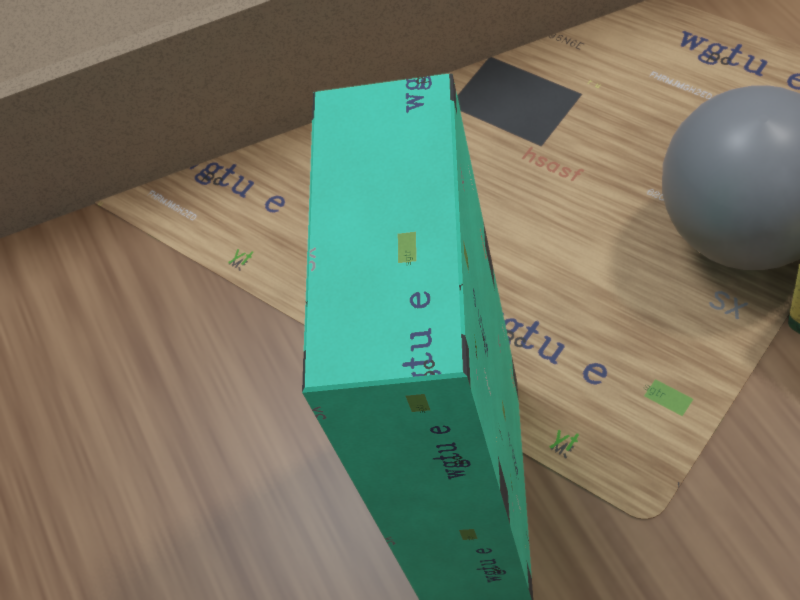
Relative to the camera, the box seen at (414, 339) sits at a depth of 9.7 in.
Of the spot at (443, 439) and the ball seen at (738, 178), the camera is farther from the ball seen at (738, 178).
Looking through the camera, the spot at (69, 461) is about 17.6 in away.
